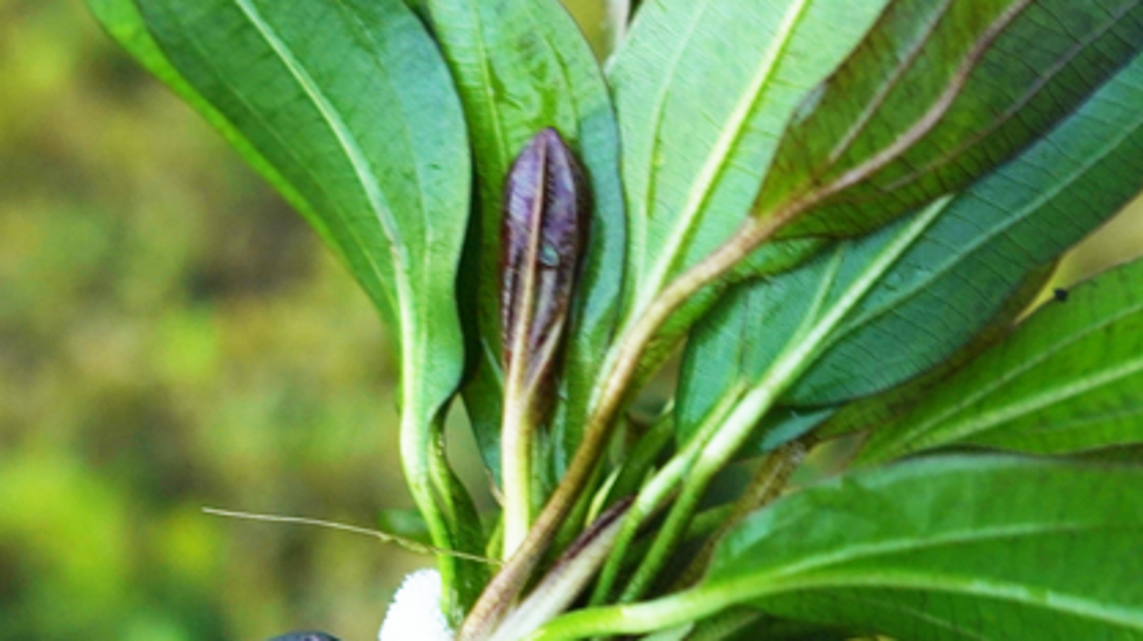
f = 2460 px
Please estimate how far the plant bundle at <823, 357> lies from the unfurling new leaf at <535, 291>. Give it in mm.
Approximately 27 millimetres.
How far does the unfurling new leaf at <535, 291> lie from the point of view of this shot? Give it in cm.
It's 22.4 centimetres away.
